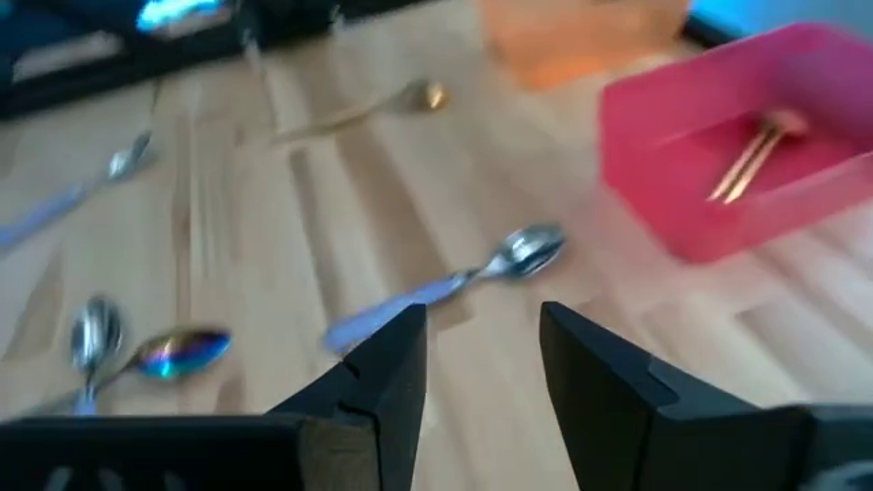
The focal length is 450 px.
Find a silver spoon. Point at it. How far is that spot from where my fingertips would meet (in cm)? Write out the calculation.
Where the fingertips would meet: at (487, 322), depth ~ 10.9 cm
Silver spoon: at (528, 250), depth ~ 28.9 cm
Forward = object depth - fingertip depth = 28.9 - 10.9 = 18.0 cm
Right of the fingertips ~ 4.4 cm
Down from the fingertips ~ -1.6 cm
Straight-line distance = sqrt(forward**2 + right**2 + down**2) = sqrt(18.0**2 + 4.4**2 + (-1.6)**2) = 18.6 cm
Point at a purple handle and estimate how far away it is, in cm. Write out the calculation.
Pixel: (359, 326)
Edge pixels: (325, 345), (464, 272)
Size in pixels = sqrt((464 - 325)**2 + (345 - 272)**2) = 157 px
Real size ~ 9.9 cm
Depth = focal length * real size / size in pixels = 450 * 9.9 / 157 = 28.4 cm
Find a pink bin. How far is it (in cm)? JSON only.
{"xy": [679, 111], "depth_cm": 34.1}
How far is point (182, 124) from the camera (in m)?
0.457
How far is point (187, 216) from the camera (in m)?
0.369
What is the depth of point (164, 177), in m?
0.404
